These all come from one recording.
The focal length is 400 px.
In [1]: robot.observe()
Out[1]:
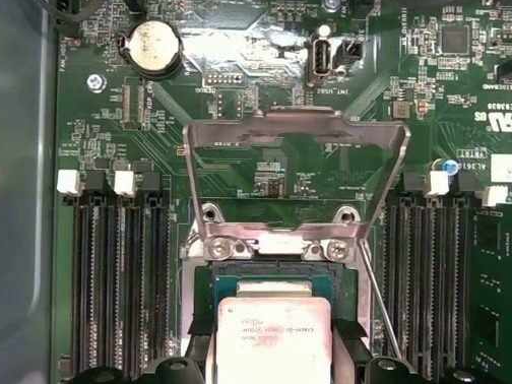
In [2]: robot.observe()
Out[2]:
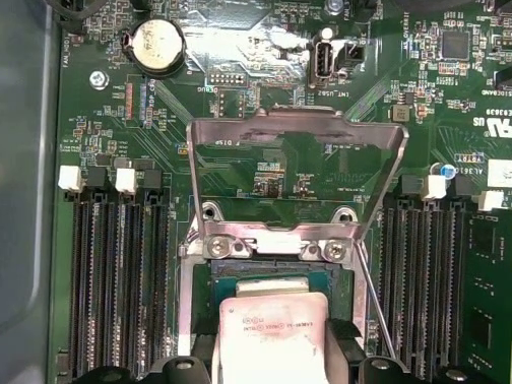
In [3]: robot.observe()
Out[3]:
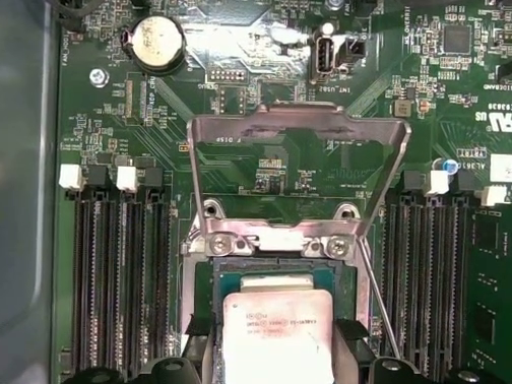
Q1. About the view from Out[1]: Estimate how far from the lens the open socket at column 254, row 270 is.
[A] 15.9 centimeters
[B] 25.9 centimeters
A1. A

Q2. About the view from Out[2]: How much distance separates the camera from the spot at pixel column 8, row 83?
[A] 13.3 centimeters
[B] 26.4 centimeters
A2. A

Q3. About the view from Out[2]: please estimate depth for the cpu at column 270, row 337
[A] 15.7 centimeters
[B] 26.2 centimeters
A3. A

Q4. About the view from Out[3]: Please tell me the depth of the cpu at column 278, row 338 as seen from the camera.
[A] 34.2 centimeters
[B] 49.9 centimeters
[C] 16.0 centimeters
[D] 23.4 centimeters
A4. C

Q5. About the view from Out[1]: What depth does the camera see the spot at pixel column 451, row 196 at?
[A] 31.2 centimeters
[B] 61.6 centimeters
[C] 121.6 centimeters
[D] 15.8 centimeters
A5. D

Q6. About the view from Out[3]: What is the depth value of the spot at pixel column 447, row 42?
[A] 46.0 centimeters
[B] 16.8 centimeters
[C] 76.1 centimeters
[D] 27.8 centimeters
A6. B

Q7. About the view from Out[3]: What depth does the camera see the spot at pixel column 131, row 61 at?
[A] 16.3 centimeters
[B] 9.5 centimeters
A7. A

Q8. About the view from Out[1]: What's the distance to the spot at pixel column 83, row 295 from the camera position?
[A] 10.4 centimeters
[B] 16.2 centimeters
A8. B

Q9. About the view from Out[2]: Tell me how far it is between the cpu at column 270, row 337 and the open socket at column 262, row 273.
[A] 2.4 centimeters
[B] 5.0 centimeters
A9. A

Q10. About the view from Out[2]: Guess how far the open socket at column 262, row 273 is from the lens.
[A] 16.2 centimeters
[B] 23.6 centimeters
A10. A

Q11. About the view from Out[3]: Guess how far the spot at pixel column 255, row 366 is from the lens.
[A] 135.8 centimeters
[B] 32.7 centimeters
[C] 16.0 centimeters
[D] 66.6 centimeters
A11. C

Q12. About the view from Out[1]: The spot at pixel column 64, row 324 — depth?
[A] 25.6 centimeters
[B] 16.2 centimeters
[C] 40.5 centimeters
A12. B

